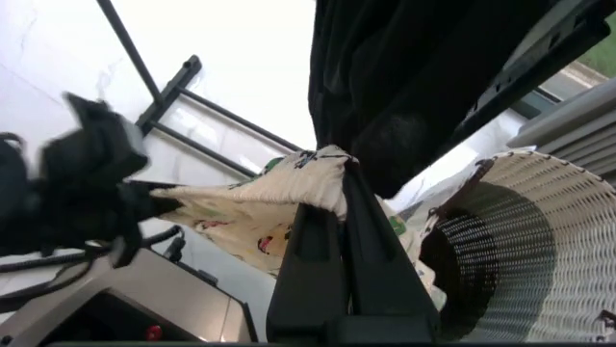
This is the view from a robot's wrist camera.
Compared to the spot at pixel (x=502, y=93), how much farther from the lens is the spot at pixel (x=580, y=120)?
0.487 m, approximately.
Between the spot at pixel (x=502, y=93) and the spot at pixel (x=519, y=69), what's the distance?
Best guess: 0.032 m.
how far is the spot at pixel (x=580, y=120) from the spot at pixel (x=180, y=101) in real life
Just about 1.175 m.
